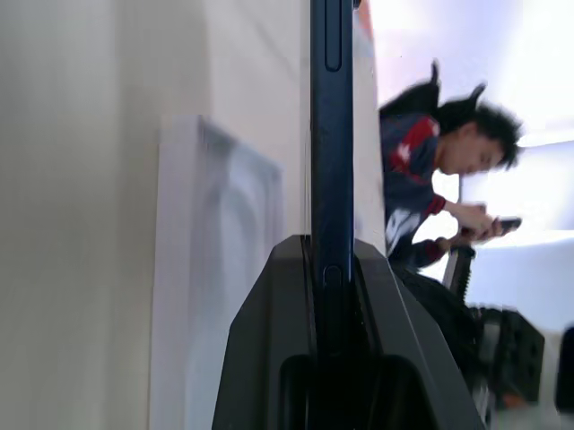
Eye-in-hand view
Locate a phone with one point. -> [331, 135]
